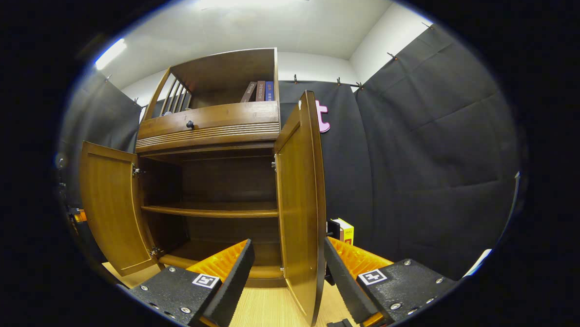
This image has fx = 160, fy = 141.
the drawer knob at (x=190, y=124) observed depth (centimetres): 42.0
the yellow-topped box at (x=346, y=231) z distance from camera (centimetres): 47.9
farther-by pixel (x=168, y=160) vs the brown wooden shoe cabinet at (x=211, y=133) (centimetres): 16.3
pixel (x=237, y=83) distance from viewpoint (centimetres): 83.6
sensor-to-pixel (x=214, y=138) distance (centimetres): 44.0
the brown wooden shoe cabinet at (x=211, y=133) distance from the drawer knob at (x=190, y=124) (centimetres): 8.5
